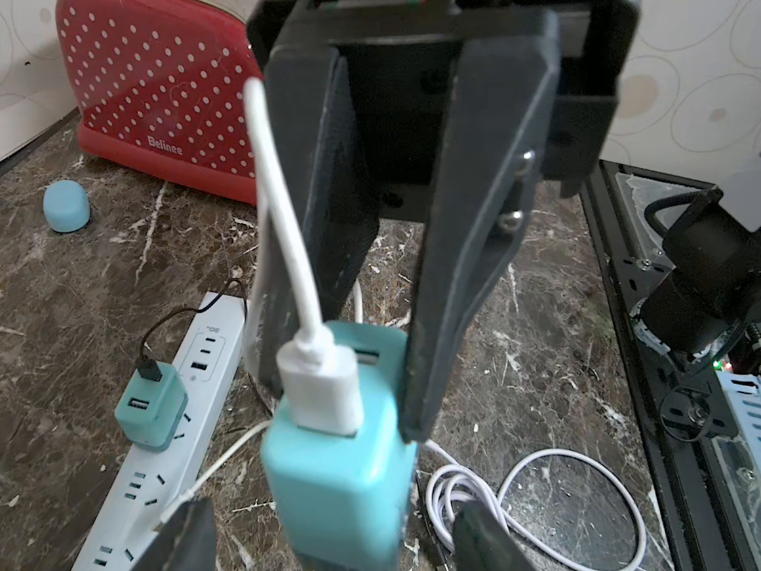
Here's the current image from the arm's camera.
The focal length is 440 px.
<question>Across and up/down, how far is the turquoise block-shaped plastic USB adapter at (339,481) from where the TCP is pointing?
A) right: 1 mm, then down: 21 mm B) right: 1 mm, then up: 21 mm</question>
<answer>B</answer>
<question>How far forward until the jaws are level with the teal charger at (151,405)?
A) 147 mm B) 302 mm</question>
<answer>A</answer>
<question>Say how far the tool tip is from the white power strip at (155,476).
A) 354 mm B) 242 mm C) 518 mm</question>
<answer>B</answer>
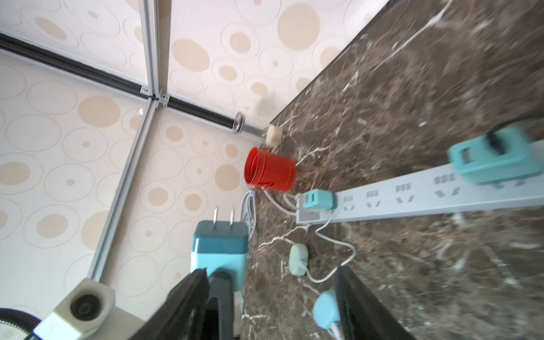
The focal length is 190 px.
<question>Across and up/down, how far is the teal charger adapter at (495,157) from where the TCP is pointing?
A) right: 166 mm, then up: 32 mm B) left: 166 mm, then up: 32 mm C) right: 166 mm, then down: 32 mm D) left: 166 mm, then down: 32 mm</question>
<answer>A</answer>
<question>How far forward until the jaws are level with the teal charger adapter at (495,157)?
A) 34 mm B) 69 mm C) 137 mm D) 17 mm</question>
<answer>B</answer>
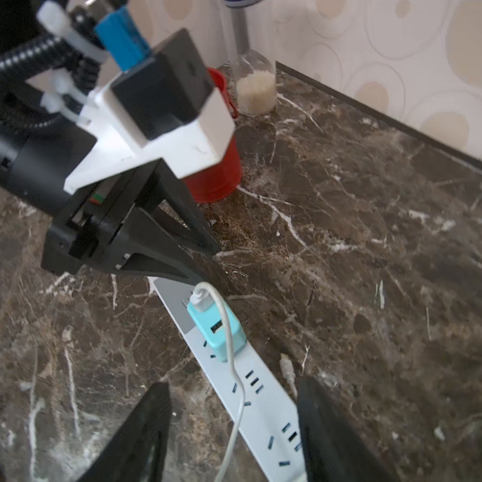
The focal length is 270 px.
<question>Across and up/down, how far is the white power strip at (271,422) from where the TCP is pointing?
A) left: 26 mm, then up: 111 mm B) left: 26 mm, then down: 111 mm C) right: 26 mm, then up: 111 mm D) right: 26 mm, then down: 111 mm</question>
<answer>D</answer>
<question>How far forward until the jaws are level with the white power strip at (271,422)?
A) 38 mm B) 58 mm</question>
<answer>B</answer>
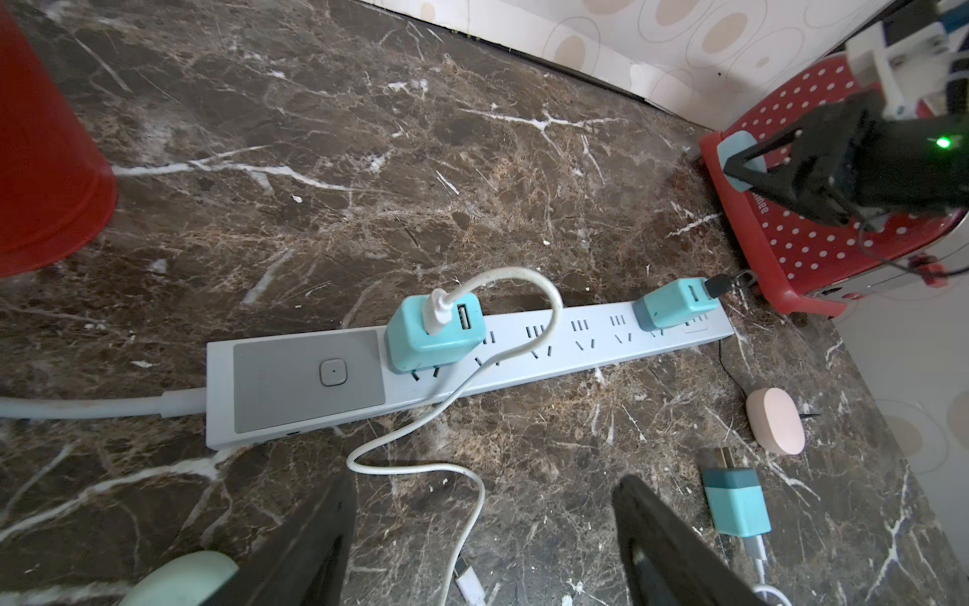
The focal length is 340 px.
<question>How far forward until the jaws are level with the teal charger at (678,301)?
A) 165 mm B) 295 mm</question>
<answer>A</answer>
